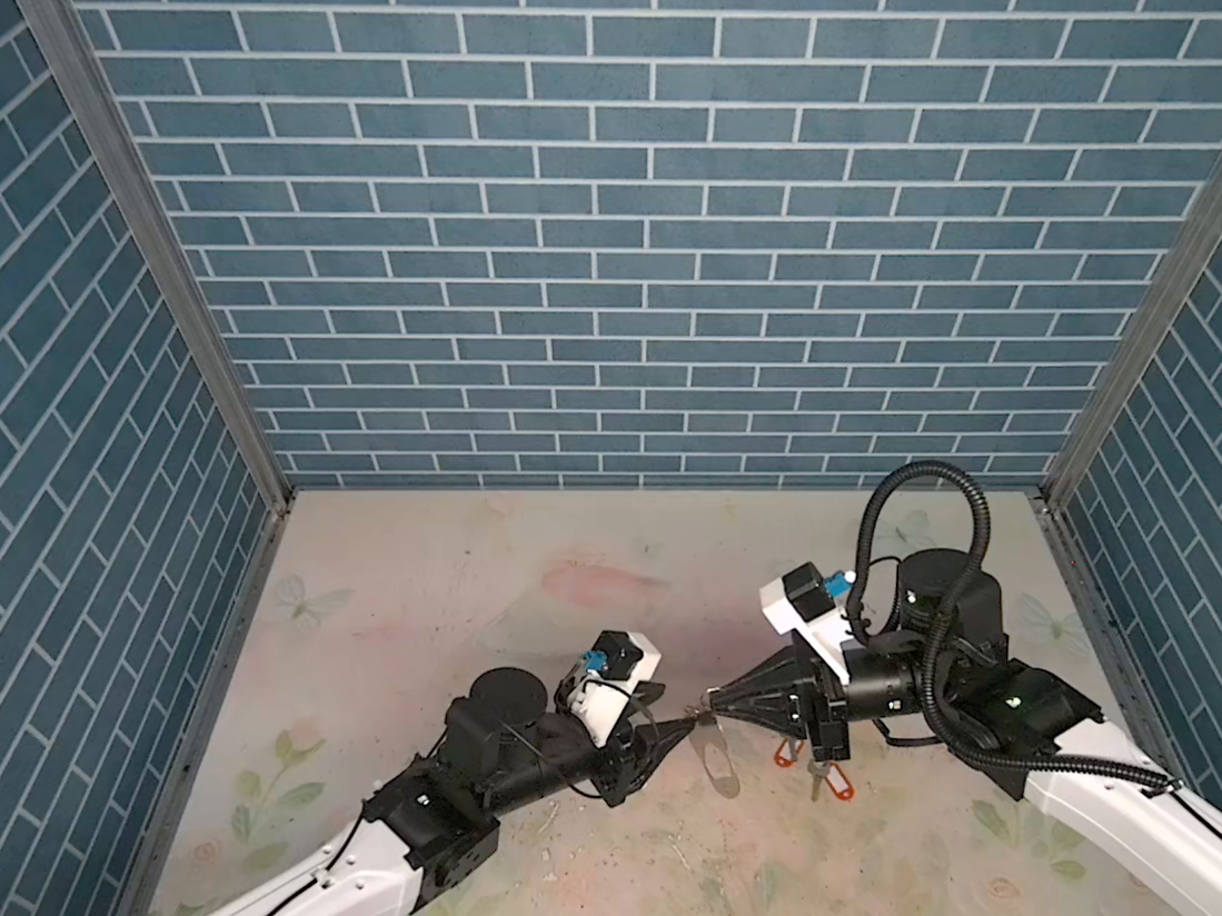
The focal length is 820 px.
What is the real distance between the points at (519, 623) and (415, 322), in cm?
40.9
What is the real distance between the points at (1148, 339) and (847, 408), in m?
0.382
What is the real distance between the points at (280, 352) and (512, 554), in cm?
40.3
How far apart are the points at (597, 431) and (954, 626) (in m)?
0.718
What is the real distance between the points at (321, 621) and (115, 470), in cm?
30.4
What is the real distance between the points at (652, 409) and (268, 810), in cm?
69.9
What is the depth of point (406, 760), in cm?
95.5
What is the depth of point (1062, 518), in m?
1.281
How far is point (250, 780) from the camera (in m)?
0.941
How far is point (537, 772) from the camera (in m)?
0.642
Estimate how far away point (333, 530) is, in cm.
119.9
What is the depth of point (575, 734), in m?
0.666
